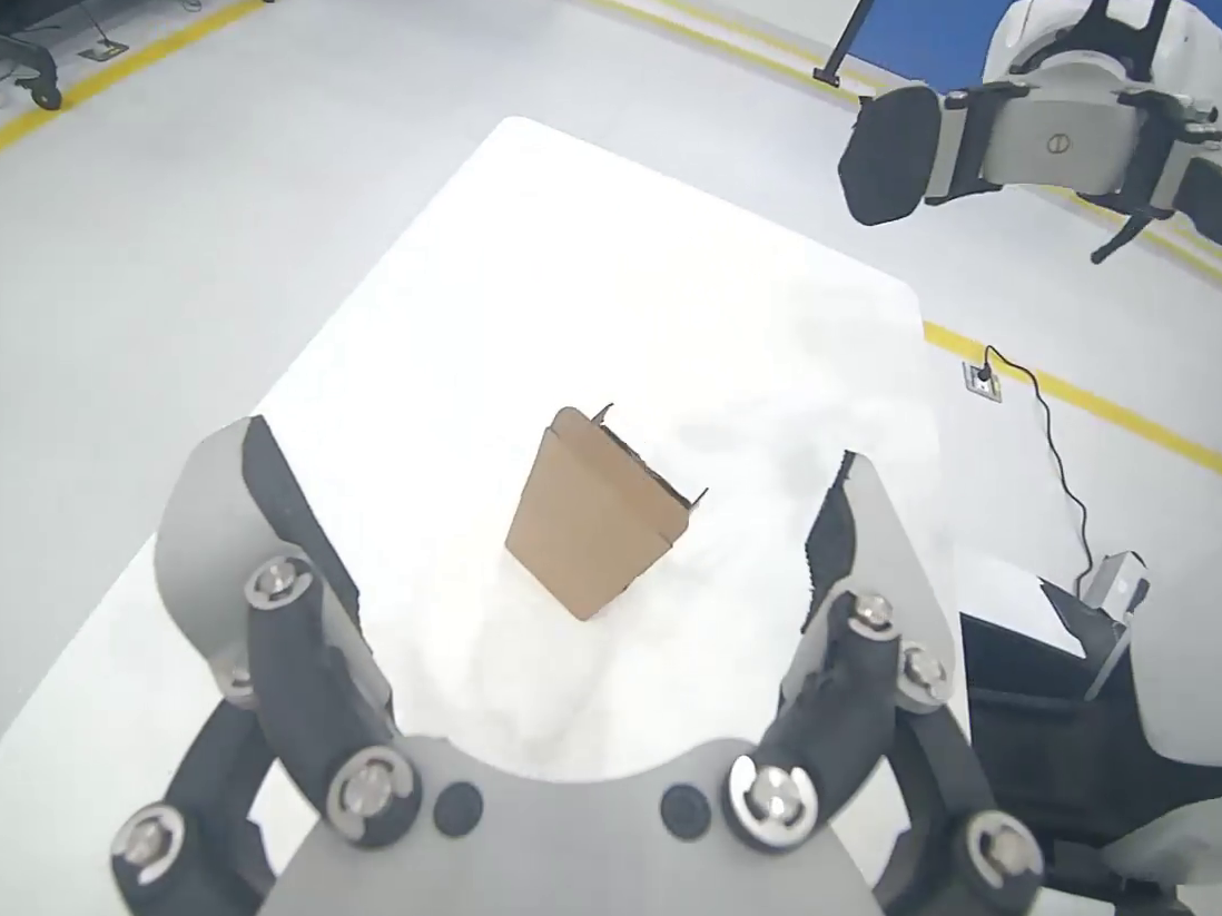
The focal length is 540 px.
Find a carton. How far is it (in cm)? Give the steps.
Location: (590, 527)
Opposite edges: (536, 456), (643, 572)
Apparent span = √((643 − 536)² + (572 − 456)²) = 158 px
Actual span ≈ 7.9 cm
Distance from the camera = focal length × actual span / apparent span = 540 × 7.9 / 158 = 27.0 cm
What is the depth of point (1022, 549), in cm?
129.2
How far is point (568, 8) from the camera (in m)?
2.397
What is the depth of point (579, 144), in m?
0.688
